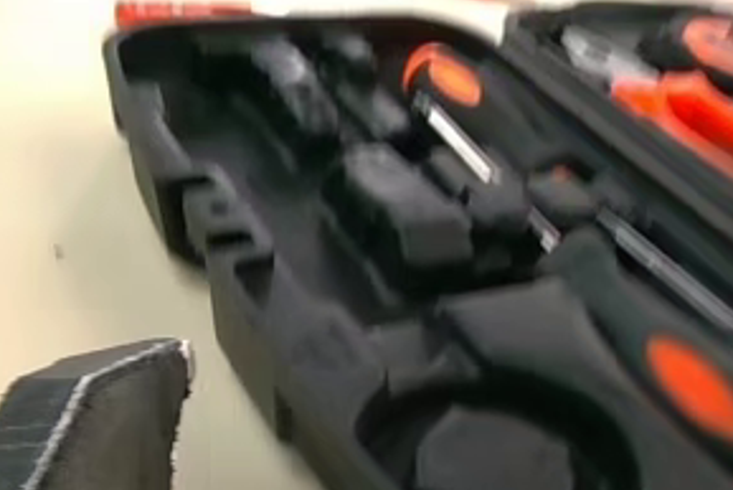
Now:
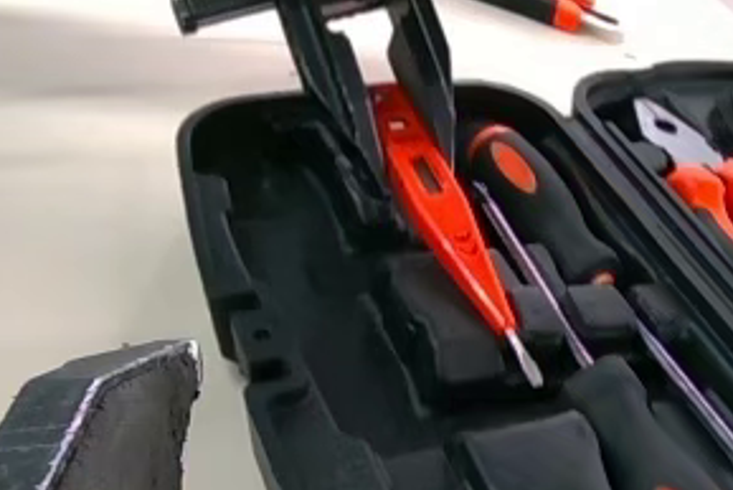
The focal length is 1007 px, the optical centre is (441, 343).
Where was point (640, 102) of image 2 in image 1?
[568, 35]
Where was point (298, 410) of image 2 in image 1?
[265, 281]
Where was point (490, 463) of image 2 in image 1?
[476, 328]
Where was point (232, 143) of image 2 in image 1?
[160, 63]
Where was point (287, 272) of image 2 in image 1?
[231, 181]
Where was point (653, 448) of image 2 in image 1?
[639, 308]
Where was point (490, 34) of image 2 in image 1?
out of view
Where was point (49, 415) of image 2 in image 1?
on the gripper
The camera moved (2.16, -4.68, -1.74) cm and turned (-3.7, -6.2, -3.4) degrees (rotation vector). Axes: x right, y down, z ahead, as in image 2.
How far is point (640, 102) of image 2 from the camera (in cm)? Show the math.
In image 1: (568, 35)
Lens distortion: small
With the camera's turn undone = (568, 35) rotated by (3.7, 6.2, 3.4) degrees = (706, -33)
Shift in y = -33 - 102 = -135 px
Pixels from centre = -33 - 343 = -376 px
Depth = (focal length * move down - pixels from centre * move ahead) / shift = (1007 * (-4.68) - (-376) * (-1.74)) / (-135) = (-4712.76 - 654.24) / (-135) = -5367 / (-135) = 39.8 cm
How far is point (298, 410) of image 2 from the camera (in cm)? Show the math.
In image 1: (265, 281)
Lens distortion: small
With the camera's turn undone = (265, 281) rotated by (3.7, 6.2, 3.4) degrees = (381, 209)
Shift in y = 209 - 410 = -201 px
Pixels from centre = 209 - 343 = -134 px
Depth = (focal length * move down - pixels from centre * move ahead) / shift = (1007 * (-4.68) - (-134) * (-1.74)) / (-201) = (-4712.76 - 233.16) / (-201) = -4945.92 / (-201) = 24.6 cm
